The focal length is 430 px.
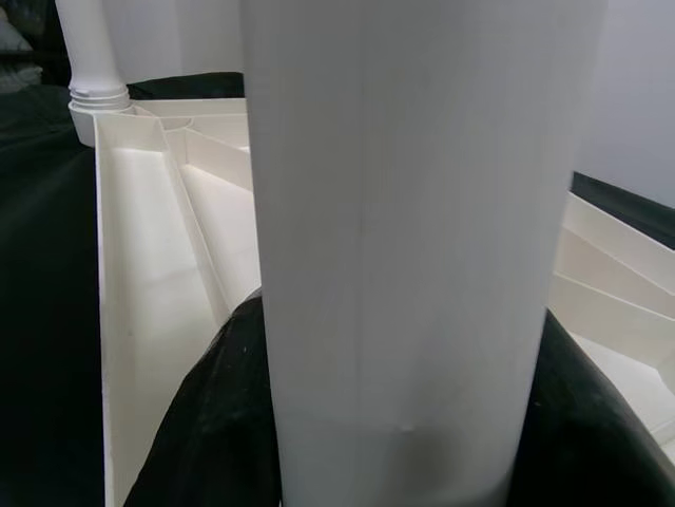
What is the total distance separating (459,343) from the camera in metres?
0.05

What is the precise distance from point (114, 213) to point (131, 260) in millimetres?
57

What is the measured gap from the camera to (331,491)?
0.06 meters

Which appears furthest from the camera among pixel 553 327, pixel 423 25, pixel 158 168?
pixel 158 168

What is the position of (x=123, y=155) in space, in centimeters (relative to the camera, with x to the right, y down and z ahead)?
(-18.1, -7.9, 35.8)

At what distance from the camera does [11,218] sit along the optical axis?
0.856 feet

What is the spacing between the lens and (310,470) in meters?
0.06

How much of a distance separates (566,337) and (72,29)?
464 mm

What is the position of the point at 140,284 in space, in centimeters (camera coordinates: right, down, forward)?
(-10.0, 1.8, 21.6)

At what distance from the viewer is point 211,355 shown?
0.209 feet

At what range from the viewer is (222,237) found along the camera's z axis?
0.27 m

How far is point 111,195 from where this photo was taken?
29.5 cm

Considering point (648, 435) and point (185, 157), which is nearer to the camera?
point (648, 435)

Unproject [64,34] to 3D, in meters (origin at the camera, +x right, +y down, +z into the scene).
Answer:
(-0.249, -0.195, 0.386)

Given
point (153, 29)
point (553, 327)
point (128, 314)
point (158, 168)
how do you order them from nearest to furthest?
point (553, 327) < point (128, 314) < point (158, 168) < point (153, 29)

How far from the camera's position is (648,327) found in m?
0.21

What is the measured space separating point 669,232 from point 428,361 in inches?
17.04

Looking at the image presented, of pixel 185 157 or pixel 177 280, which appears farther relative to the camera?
pixel 185 157

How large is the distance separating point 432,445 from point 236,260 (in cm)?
21.1

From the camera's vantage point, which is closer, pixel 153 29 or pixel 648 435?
pixel 648 435

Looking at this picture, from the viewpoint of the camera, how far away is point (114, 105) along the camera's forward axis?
1.257ft

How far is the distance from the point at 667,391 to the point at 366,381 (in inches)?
8.72
